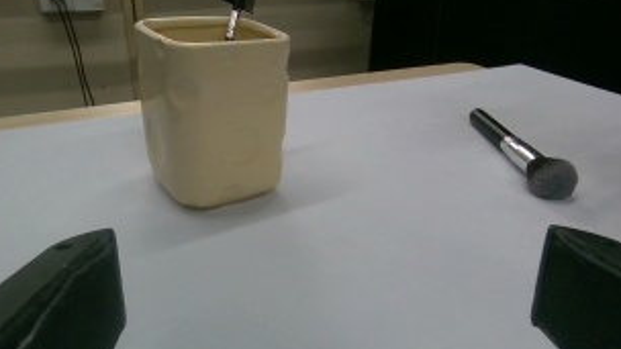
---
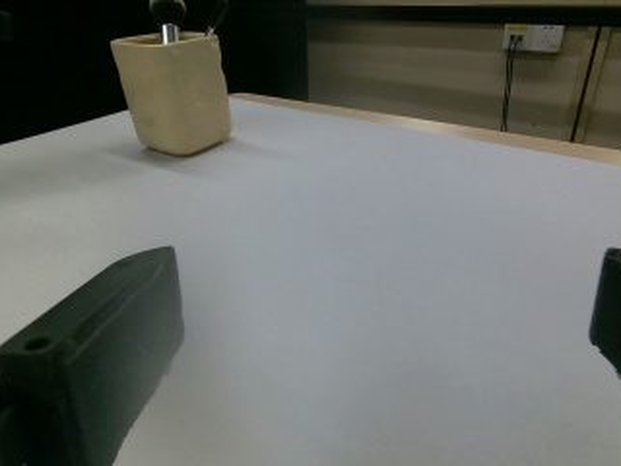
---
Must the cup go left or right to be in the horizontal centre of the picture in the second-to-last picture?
Right.
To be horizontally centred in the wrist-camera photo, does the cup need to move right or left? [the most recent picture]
Right.
